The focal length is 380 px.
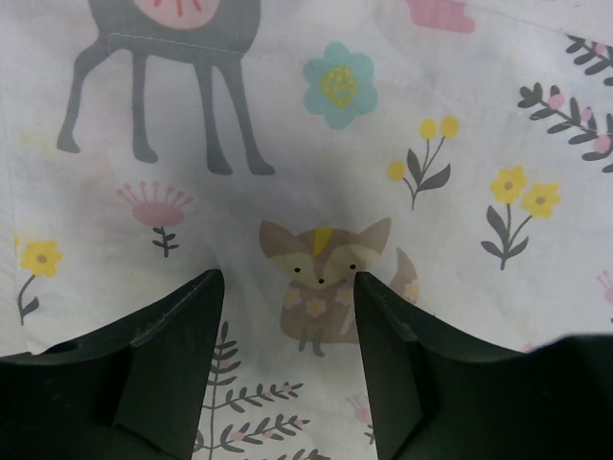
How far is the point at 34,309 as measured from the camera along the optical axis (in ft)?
0.461

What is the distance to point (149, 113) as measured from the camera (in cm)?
12.2

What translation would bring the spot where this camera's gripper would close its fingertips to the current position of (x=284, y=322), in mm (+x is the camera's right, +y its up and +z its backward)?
(-2, -19, -7)

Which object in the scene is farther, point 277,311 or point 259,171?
point 277,311

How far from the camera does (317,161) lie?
134 mm

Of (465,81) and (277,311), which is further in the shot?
(277,311)

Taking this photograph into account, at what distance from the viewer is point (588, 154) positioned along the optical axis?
14.7cm

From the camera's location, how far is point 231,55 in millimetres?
119

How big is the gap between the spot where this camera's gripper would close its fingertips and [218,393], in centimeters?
6.3

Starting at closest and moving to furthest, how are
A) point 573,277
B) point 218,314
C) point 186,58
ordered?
point 186,58 → point 218,314 → point 573,277

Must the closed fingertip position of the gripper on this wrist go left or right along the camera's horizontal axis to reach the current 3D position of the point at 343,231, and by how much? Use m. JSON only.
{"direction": "right", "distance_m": 0.021}

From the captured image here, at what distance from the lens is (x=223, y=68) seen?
0.120 metres

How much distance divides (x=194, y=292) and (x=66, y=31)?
88 millimetres

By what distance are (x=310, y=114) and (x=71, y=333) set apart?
0.125 meters

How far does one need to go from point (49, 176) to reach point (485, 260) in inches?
6.66

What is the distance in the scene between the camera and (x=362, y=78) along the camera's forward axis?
126 millimetres

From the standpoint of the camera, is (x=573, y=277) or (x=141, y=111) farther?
(x=573, y=277)

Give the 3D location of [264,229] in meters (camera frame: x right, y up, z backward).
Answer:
(-0.014, 0.002, -0.141)

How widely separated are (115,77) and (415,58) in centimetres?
9.8

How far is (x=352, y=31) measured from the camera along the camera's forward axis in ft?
0.396

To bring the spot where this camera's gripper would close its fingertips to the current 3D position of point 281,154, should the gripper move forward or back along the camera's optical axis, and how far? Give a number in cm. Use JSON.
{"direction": "back", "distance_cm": 1.8}

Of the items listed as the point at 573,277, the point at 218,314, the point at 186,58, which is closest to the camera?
the point at 186,58

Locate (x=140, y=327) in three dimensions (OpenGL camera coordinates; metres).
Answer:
(-0.038, -0.021, -0.087)

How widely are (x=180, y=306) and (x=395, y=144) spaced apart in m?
0.092

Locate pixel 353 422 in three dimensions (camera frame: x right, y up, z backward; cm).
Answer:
(2.5, -9.1, -18.1)

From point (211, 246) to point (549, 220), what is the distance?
0.139 m

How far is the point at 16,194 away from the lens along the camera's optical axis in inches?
4.95
